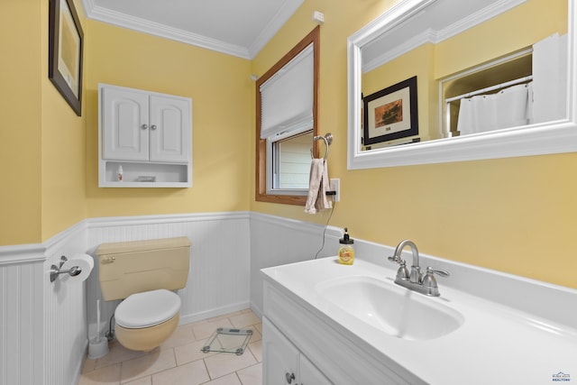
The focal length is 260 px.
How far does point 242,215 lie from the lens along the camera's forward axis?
261cm

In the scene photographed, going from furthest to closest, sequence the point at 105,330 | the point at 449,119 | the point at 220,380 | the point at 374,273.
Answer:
1. the point at 105,330
2. the point at 220,380
3. the point at 374,273
4. the point at 449,119

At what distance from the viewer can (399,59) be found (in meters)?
1.16

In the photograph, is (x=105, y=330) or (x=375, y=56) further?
(x=105, y=330)

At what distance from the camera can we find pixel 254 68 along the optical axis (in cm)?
260

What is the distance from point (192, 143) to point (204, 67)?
2.42ft

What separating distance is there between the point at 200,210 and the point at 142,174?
1.84ft

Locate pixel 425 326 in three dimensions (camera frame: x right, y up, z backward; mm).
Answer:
(443, -433, -849)

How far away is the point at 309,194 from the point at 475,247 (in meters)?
0.82

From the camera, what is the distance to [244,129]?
2.64 metres

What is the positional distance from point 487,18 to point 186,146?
2.01 m

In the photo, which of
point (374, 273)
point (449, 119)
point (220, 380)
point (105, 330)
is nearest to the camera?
point (449, 119)

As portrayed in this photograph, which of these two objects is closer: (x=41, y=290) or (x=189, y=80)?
(x=41, y=290)

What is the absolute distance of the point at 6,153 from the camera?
1.03 meters

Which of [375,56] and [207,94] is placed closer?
[375,56]

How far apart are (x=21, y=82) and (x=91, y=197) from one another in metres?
1.16

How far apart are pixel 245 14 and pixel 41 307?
2.23 meters

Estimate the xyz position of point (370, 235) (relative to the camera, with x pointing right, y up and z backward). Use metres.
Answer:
(0.41, -0.21, -1.29)

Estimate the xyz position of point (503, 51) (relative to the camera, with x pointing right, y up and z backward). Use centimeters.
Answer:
(66, 43, -81)

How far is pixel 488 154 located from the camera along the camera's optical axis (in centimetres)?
85

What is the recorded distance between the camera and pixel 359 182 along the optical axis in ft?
4.48

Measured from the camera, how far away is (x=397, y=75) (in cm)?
116

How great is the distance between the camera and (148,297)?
1874 millimetres
